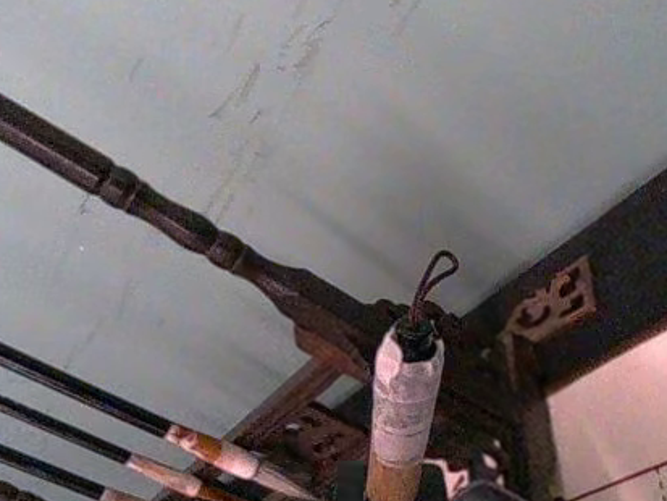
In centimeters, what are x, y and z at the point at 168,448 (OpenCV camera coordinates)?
(-14.4, 17.4, 55.6)

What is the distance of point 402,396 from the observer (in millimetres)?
138

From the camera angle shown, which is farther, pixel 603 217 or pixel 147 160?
pixel 147 160

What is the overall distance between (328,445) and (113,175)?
15.9 cm

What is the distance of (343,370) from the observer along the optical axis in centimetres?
25.1

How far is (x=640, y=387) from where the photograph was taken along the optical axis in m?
0.242

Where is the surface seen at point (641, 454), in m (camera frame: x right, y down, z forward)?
(0.114, 0.076, 0.226)

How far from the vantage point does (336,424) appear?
0.283 metres

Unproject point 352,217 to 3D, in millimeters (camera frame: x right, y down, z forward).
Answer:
(11, -18, 358)

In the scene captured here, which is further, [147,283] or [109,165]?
[147,283]

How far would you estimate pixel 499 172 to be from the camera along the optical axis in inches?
12.77

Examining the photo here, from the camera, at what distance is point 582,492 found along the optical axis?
0.240 m

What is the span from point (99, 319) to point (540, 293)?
0.986 feet

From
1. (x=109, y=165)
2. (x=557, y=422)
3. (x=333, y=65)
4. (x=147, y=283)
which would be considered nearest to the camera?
(x=109, y=165)

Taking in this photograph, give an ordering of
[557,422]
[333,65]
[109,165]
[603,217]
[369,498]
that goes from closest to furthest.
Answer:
[369,498], [109,165], [557,422], [333,65], [603,217]

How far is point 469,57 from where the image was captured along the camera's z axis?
0.285 m

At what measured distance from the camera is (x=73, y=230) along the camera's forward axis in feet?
1.292

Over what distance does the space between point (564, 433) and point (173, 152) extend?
0.238m

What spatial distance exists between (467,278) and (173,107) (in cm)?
19.0

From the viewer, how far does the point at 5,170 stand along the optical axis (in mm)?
367

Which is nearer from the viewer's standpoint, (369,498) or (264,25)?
(369,498)

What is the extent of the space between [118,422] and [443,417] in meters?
0.384

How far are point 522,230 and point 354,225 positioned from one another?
0.093 meters
